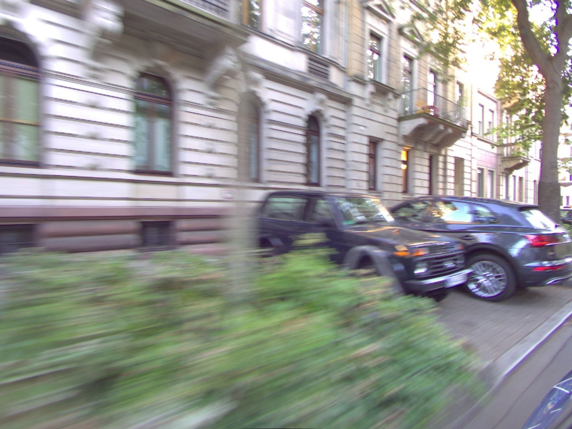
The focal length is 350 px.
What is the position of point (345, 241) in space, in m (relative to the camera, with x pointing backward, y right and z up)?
(-4.92, 0.81, -0.36)

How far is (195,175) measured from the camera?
27.1 feet

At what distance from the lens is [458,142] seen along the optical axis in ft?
58.1

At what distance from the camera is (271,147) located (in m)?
9.81

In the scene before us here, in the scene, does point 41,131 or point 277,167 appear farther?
point 277,167

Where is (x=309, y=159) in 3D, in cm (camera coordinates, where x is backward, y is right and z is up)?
(-1128, 74, 167)

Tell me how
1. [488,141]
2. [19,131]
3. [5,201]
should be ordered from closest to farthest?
[5,201] < [19,131] < [488,141]

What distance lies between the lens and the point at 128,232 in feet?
23.7

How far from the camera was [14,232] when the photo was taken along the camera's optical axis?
6.20 meters

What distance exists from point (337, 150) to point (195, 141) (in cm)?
517

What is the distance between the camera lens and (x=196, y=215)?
27.0ft

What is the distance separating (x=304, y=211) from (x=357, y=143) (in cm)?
709

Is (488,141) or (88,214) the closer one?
(88,214)

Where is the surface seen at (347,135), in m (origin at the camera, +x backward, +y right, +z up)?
(-12.10, 2.09, 2.59)

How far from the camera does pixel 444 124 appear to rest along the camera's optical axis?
15.1m

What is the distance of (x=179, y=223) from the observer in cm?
794

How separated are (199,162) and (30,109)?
132 inches

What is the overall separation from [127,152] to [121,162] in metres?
0.21

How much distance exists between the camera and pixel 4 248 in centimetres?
607

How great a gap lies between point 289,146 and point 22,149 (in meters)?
6.24

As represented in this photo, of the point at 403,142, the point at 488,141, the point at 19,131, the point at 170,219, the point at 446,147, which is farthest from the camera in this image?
the point at 488,141

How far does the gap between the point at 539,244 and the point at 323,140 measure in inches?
285

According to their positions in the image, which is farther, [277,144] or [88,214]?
[277,144]
